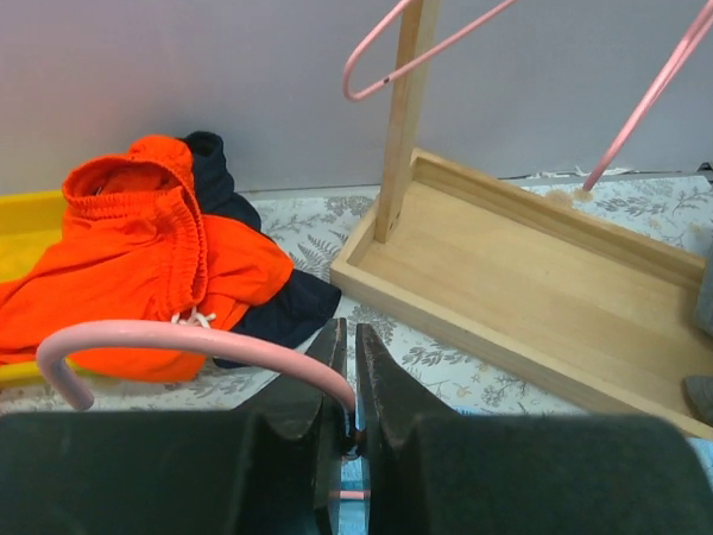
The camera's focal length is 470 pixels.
Who's closer to the camera, the point at x=454, y=222 or the point at x=35, y=392? Reply in plain English.

the point at x=35, y=392

Please compare the point at x=145, y=334 and the point at x=480, y=235 and say which is nearer to the camera. Reply in plain English.

Pretty sure it's the point at x=145, y=334.

How far does the point at x=480, y=235 sit from the point at x=410, y=253? In centimeters, please. Reply in plain English.

They're about 10.3 cm apart.

The point at x=5, y=257 or the point at x=540, y=144, farther from camera? Reply in plain English.

Farther: the point at x=540, y=144

If I drew a straight line from the point at x=145, y=334 to the point at x=540, y=144, how long would it be? In centimeters, please. Reply in plain English.

Somewhere around 71.4 cm.

For this image, determine the depth of the point at x=410, y=253. In centimeters, please. Reply in plain English.

Estimated at 61.5 cm.

